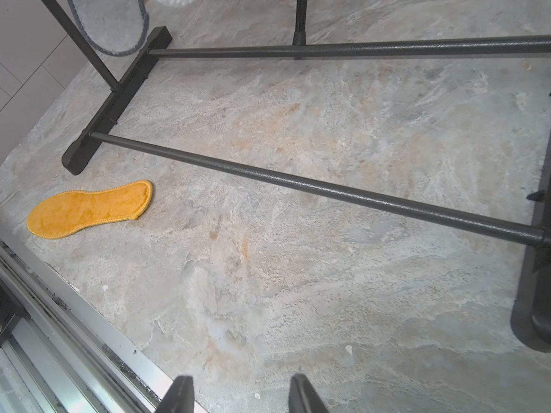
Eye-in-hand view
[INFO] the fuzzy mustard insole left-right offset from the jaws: 25.6 centimetres left
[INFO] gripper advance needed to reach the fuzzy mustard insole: 32.0 centimetres
